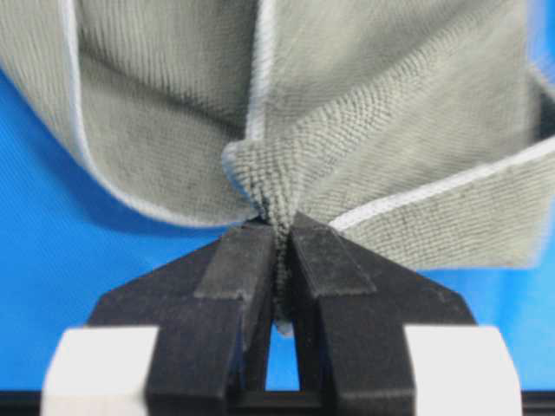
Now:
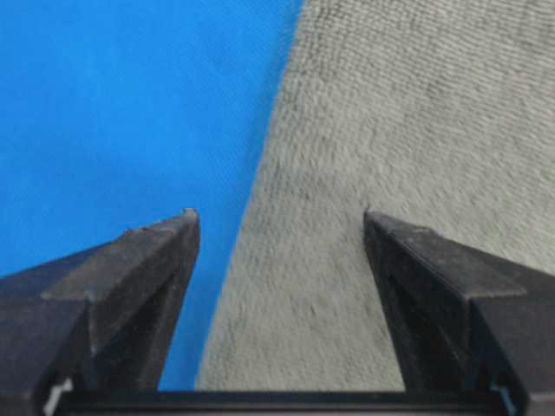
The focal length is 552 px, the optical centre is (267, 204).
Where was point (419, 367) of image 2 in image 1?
on the gripper
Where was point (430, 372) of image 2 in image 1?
on the gripper
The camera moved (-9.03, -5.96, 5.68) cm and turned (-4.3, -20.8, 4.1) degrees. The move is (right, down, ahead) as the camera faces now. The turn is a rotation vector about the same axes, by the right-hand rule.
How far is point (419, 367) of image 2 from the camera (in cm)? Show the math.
Match in image 1: it moves with the camera, so can't triangulate
Depth ≈ 12.3 cm
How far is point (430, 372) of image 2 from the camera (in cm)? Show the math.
Match in image 1: it moves with the camera, so can't triangulate
Depth ≈ 11.9 cm
